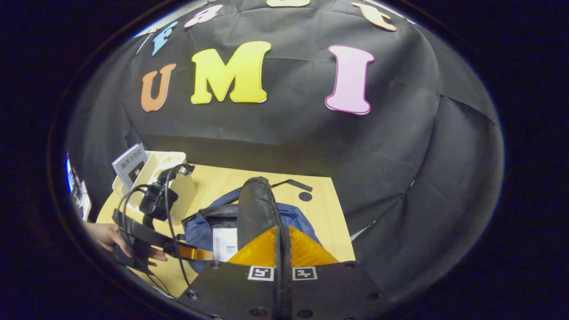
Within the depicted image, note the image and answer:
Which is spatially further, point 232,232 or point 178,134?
point 178,134

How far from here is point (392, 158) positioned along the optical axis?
1.709 feet

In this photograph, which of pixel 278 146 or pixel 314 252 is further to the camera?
pixel 278 146

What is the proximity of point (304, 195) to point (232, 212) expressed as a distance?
0.990ft

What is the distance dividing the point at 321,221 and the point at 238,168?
47.9 centimetres

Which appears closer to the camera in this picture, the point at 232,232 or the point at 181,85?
the point at 232,232

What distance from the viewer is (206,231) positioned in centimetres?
37.4

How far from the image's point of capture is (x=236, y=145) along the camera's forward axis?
0.64 m

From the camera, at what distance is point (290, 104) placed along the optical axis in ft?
1.69

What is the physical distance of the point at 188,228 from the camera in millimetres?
363

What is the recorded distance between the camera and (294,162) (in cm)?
66.6

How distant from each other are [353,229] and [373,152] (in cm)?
55.0

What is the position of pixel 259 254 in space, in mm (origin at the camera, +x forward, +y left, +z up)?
(83, 17, -73)

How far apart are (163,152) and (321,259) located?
64.1 cm

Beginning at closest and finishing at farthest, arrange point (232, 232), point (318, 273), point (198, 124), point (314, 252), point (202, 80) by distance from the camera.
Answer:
point (318, 273)
point (314, 252)
point (232, 232)
point (202, 80)
point (198, 124)

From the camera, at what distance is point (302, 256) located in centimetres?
8.1

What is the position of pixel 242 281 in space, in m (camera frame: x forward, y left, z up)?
(0.049, 0.021, -0.068)

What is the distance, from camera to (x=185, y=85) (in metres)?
0.51

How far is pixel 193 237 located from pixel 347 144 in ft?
2.19

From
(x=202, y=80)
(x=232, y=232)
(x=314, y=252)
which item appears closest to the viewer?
(x=314, y=252)

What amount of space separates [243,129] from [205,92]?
265mm

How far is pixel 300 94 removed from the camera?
0.49 meters

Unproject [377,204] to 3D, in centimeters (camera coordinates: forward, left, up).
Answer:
(63.4, -48.0, -24.2)
